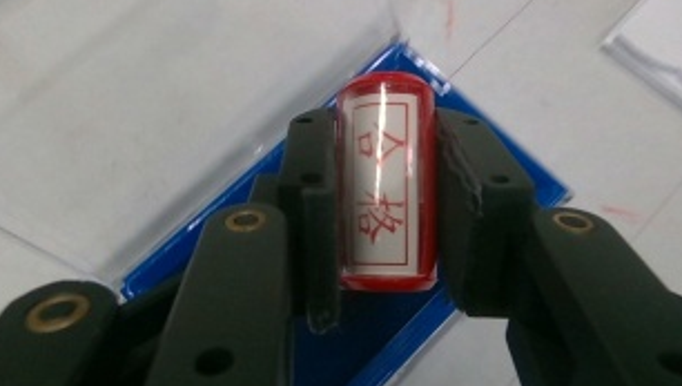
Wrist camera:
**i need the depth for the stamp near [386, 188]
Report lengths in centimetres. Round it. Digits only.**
10

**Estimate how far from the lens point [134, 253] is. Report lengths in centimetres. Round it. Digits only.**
18

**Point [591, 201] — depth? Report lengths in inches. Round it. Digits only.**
7

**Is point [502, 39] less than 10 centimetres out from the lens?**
No

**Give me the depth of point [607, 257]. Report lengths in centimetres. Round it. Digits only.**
7

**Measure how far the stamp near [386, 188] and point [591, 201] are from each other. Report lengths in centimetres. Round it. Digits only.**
11

